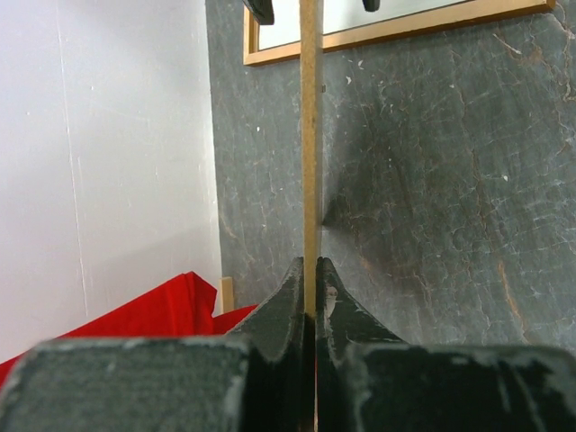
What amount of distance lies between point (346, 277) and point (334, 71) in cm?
26.9

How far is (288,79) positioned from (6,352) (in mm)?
581

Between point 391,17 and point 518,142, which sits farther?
point 391,17

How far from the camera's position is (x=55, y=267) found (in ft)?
2.090

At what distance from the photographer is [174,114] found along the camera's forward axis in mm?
737

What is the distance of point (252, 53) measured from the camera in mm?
601

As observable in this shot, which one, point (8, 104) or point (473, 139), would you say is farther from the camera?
point (8, 104)

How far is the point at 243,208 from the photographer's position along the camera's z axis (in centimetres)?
69.4

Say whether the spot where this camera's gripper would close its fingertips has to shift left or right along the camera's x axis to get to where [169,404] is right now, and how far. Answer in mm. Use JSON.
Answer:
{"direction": "left", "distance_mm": 19}

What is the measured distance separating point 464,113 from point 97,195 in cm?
57.7

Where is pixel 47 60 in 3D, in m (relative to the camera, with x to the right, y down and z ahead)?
(-0.365, -0.236, 0.616)

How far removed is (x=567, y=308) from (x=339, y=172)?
29.1 cm

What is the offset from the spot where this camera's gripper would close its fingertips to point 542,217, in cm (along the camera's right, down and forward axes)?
(21.3, -1.8, 17.3)

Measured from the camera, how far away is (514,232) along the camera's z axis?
1.121ft

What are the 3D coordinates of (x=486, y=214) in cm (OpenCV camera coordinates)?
(19.1, -0.1, 36.0)

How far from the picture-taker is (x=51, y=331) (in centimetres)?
63.8

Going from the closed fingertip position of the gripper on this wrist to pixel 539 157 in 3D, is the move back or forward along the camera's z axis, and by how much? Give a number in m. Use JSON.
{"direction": "forward", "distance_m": 0.171}

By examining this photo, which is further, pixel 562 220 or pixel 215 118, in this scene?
pixel 215 118

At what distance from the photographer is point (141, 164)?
2.320ft

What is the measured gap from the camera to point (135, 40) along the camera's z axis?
689 millimetres

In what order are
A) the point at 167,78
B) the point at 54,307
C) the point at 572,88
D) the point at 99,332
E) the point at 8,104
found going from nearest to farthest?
the point at 572,88
the point at 99,332
the point at 8,104
the point at 54,307
the point at 167,78

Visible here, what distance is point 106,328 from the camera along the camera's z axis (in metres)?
0.400

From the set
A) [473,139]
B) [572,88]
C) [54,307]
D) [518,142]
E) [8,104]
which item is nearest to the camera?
[572,88]

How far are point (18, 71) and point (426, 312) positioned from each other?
0.658m

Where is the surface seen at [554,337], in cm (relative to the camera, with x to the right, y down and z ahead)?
(23.5, 10.7, 32.2)

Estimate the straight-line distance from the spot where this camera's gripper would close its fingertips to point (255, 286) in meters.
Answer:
0.555

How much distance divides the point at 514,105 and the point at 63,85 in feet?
2.087
